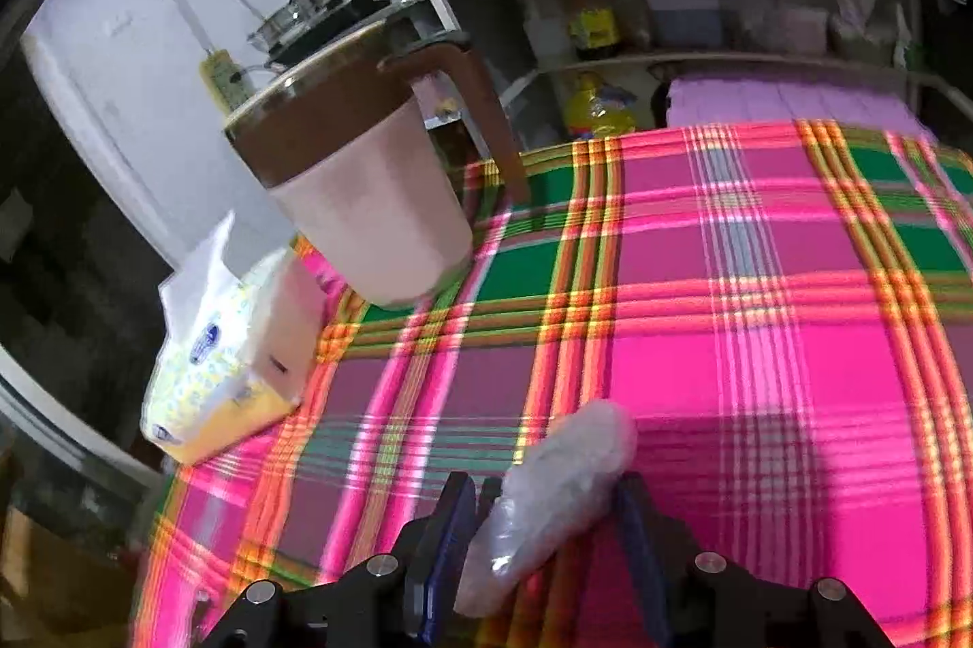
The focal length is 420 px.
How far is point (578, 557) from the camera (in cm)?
11.9
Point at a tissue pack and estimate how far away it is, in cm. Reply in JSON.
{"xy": [236, 354], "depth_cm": 16.1}
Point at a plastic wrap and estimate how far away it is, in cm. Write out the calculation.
Position in the image: (553, 495)
Endpoints: (506, 473), (566, 539)
Apparent size = √((566 - 506)² + (539 - 473)²) = 89 px
Physical size ≈ 2.5 cm
Distance from the camera = focal length · physical size / apparent size = 420 · 2.5 / 89 = 11.8 cm
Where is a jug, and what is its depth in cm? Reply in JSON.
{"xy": [334, 139], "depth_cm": 13.1}
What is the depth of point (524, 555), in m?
0.109
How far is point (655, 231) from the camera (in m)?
0.184
